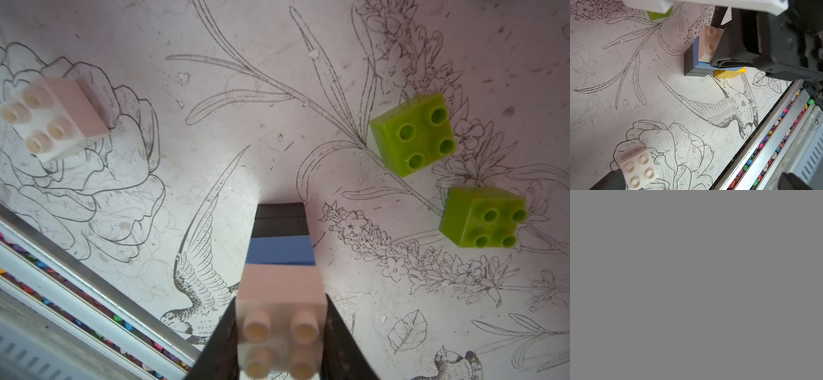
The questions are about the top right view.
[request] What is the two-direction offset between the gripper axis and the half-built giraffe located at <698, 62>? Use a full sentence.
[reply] For the TCP to aim directly at the half-built giraffe located at <698, 62>, the required in-plane correction is 0.5 cm left and 2.9 cm up.
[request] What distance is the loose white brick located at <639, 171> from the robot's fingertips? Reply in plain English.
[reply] Straight-line range from the fingertips to the loose white brick located at <639, 171>: 11.4 cm.
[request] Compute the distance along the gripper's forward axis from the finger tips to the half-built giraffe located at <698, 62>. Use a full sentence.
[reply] The remaining forward travel before the fingers are even with the half-built giraffe located at <698, 62> is 11.3 cm.
